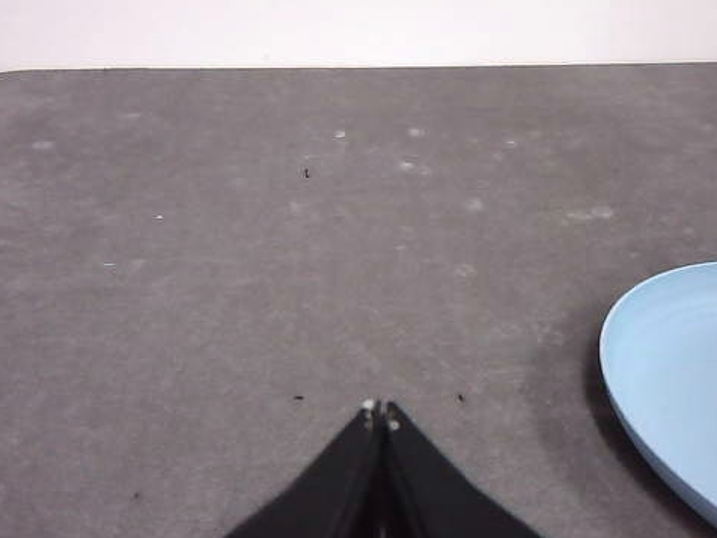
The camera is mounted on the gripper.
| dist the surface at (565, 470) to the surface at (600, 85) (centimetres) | 52.5 |
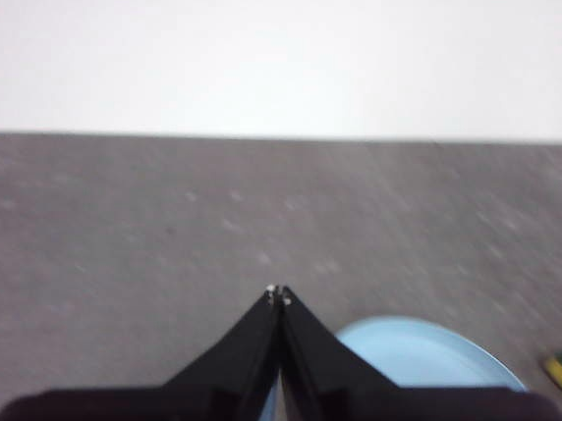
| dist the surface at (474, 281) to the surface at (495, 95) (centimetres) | 45.1 |
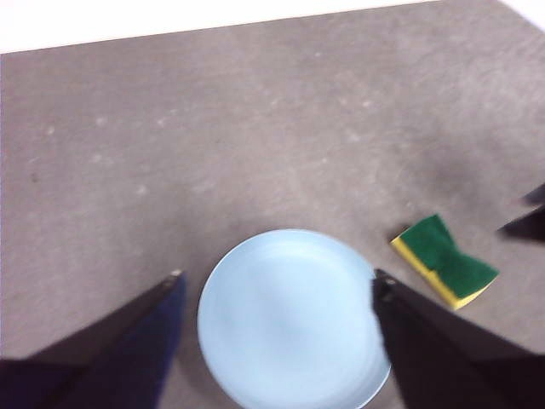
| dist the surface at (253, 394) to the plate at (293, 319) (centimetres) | 8.3 |
